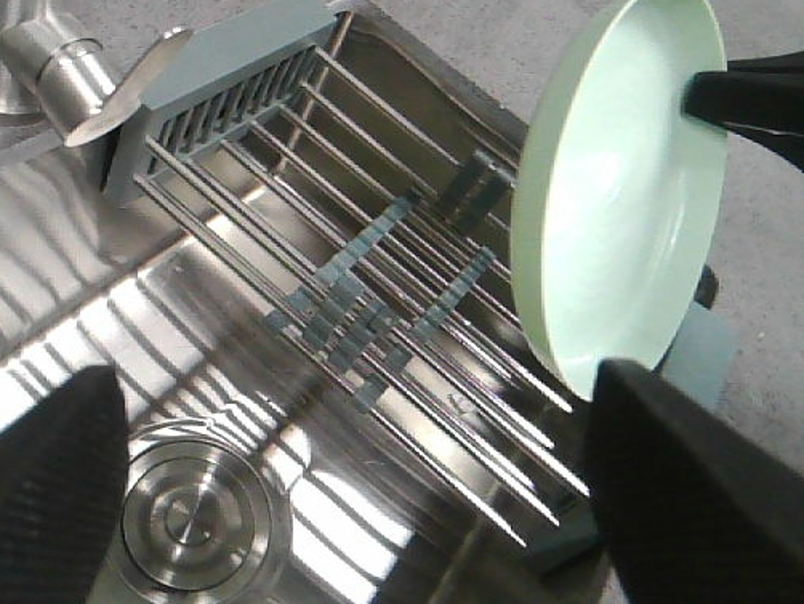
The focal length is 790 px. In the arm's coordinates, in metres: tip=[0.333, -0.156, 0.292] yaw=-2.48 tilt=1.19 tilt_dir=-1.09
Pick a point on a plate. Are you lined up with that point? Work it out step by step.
Plate: at (617, 194)
Going straight down, the gripper lands: below the image
Gap right in the image ≈ 0.184 m
Gap up in the image ≈ 0.212 m
Image right, in the arm's axes = (cos(yaw), sin(yaw)) = (cos(-2.48), sin(-2.48)) = (-0.789, -0.614)
Image up, in the arm's axes = (-sin(yaw), cos(yaw)) = (0.614, -0.789)
Move = gap right × image right + gap up × image up = 0.184 × (-0.789, -0.614) + 0.212 × (0.614, -0.789) = (-0.015, -0.280) m
New position = tip + move = (0.333, -0.156) + (-0.015, -0.280) = (0.318, -0.436) m
Distance to move = √((-0.015)² + (-0.280)²) = 0.280 m
Lined up (within 0.02 m)? 0.280 ≥ 0.02, so no
